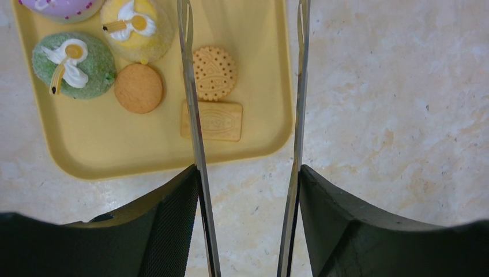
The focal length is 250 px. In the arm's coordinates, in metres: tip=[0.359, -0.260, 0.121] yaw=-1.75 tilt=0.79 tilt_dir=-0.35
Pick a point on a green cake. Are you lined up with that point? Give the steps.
Green cake: pixel (89, 72)
Going straight down, the gripper lands at: (231, 148)
Offset right in the image ~ -0.115 m
Offset up in the image ~ 0.066 m
Image right, in the arm's axes = (cos(yaw), sin(yaw)) = (cos(-1.75), sin(-1.75)) = (-0.178, -0.984)
Image up, in the arm's axes = (-sin(yaw), cos(yaw)) = (0.984, -0.178)
Move = offset right * image right + offset up * image up = -0.115 * (-0.178, -0.984) + 0.066 * (0.984, -0.178) = (0.085, 0.101) m
Goal = tip + move = (0.359, -0.260) + (0.085, 0.101) = (0.444, -0.159) m
Length of the move = sqrt(0.085**2 + 0.101**2) = 0.132 m
Lined up (within 0.02 m)? 0.132 >= 0.02, so no
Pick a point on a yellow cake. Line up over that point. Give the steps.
Yellow cake: pixel (139, 40)
Going straight down, the gripper lands at: (231, 148)
Offset right in the image ~ -0.075 m
Offset up in the image ~ 0.091 m
Image right, in the arm's axes = (cos(yaw), sin(yaw)) = (cos(-1.75), sin(-1.75)) = (-0.178, -0.984)
Image up, in the arm's axes = (-sin(yaw), cos(yaw)) = (0.984, -0.178)
Move = offset right * image right + offset up * image up = -0.075 * (-0.178, -0.984) + 0.091 * (0.984, -0.178) = (0.103, 0.058) m
Goal = tip + move = (0.359, -0.260) + (0.103, 0.058) = (0.462, -0.202) m
Length of the move = sqrt(0.103**2 + 0.058**2) = 0.118 m
Lined up already (within 0.02 m)? 0.118 >= 0.02, so no
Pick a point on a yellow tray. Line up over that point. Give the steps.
Yellow tray: pixel (107, 142)
Going straight down, the gripper lands at: (231, 148)
Offset right in the image ~ -0.115 m
Offset up in the image ~ 0.007 m
Image right, in the arm's axes = (cos(yaw), sin(yaw)) = (cos(-1.75), sin(-1.75)) = (-0.178, -0.984)
Image up, in the arm's axes = (-sin(yaw), cos(yaw)) = (0.984, -0.178)
Move = offset right * image right + offset up * image up = -0.115 * (-0.178, -0.984) + 0.007 * (0.984, -0.178) = (0.027, 0.112) m
Goal = tip + move = (0.359, -0.260) + (0.027, 0.112) = (0.386, -0.148) m
Length of the move = sqrt(0.027**2 + 0.112**2) = 0.115 m
Lined up already (within 0.02 m)? 0.115 >= 0.02, so no
